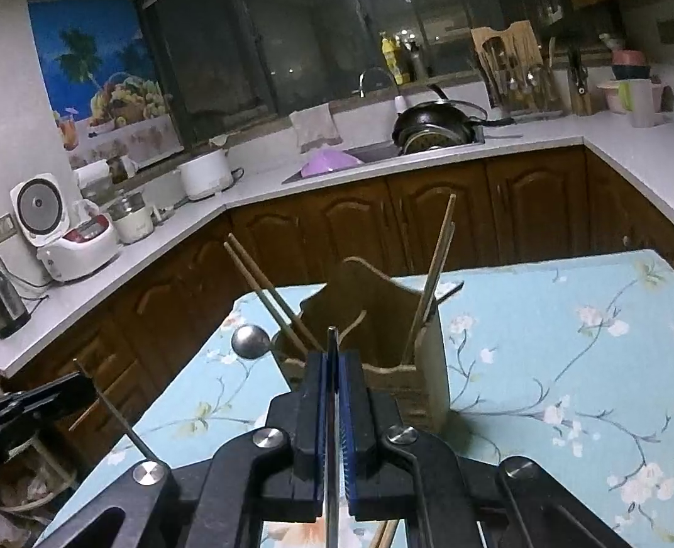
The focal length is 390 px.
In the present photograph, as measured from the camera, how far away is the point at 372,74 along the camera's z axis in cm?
162.8

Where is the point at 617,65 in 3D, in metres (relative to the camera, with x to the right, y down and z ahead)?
(1.071, -0.770, 1.008)

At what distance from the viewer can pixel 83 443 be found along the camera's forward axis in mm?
874

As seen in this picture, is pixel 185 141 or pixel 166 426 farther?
pixel 185 141

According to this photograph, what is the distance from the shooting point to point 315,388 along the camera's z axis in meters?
0.101

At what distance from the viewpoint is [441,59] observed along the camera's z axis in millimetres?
1511

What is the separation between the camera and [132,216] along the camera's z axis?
1335 mm

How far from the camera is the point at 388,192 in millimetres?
1231

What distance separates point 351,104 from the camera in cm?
160.1

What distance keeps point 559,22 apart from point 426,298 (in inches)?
68.09

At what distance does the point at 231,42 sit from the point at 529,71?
1.487 meters

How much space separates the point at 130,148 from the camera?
5.694ft

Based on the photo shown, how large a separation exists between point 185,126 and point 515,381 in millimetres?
2194

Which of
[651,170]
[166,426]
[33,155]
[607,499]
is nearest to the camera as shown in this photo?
[607,499]

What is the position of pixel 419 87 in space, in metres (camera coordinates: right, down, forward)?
(0.344, -0.764, 1.441)

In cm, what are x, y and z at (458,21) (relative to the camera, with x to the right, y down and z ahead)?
(55.6, -112.6, 140.9)

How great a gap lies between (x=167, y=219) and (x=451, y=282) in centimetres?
135.4

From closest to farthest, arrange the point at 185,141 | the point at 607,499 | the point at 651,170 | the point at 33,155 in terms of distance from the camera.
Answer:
the point at 607,499 → the point at 651,170 → the point at 33,155 → the point at 185,141

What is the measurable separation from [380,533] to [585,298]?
1.232 ft

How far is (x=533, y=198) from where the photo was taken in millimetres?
1092

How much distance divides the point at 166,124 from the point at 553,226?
2026mm

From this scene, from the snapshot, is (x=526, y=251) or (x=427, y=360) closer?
(x=427, y=360)

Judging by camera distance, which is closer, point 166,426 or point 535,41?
point 166,426
